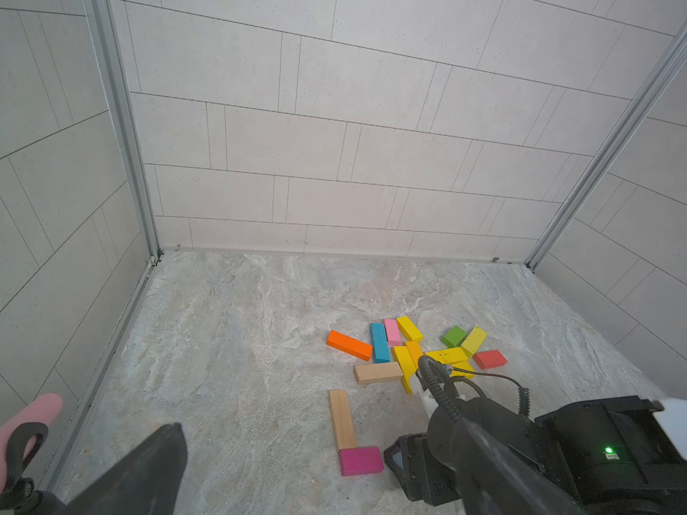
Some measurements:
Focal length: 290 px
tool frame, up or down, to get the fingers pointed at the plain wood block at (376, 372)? down
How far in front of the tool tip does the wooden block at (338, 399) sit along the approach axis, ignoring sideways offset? 264 millimetres
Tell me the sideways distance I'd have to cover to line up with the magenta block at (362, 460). 59 millimetres right
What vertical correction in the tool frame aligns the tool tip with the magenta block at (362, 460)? 316 millimetres down
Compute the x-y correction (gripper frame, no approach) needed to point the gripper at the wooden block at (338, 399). 30 millimetres right, 296 millimetres down
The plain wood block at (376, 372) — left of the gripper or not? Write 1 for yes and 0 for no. 0
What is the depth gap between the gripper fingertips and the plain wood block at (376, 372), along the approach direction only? 318 millimetres
